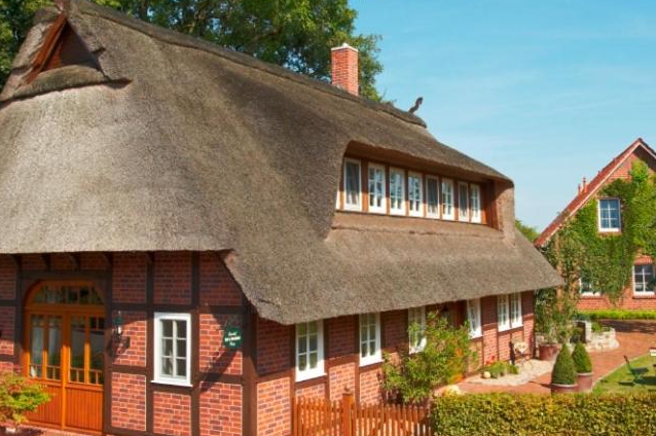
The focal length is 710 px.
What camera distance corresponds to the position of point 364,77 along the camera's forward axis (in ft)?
113

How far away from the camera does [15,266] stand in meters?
14.6

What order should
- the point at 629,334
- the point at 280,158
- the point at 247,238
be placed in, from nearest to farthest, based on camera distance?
1. the point at 247,238
2. the point at 280,158
3. the point at 629,334

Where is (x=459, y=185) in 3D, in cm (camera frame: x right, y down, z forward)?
(390, -97, 2094)

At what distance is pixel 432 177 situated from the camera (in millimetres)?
19238

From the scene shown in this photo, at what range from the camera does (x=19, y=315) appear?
14.4m

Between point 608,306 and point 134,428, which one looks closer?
point 134,428

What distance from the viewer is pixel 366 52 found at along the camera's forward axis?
34.1 m

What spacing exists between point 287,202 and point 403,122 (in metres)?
11.6

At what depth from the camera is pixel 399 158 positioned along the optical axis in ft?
55.3

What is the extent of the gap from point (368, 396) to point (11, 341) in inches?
284

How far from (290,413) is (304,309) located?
220cm

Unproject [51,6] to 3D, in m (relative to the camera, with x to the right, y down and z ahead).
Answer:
(-5.92, -4.54, 15.33)

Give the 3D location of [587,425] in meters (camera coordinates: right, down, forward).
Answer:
(3.68, 2.93, 10.04)

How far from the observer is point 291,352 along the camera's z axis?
1230 cm

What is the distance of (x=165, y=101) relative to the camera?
13126 millimetres

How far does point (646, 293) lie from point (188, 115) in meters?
28.6

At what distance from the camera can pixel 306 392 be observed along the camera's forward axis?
499 inches

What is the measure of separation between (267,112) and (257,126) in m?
0.68

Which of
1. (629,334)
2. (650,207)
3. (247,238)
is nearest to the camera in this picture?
(247,238)

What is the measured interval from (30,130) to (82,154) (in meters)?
2.01

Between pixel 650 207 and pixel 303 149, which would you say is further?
pixel 650 207

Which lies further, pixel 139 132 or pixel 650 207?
pixel 650 207
